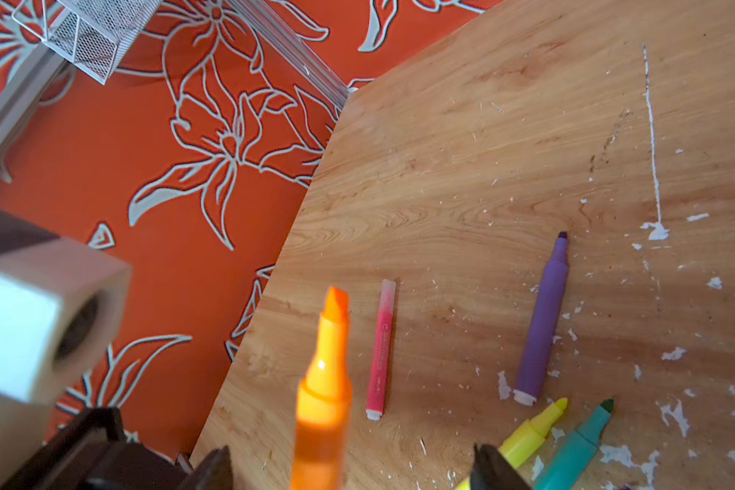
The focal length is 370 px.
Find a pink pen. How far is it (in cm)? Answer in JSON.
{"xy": [381, 350], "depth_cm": 37.0}
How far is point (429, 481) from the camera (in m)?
0.28
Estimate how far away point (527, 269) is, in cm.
30.2
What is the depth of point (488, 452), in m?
0.09
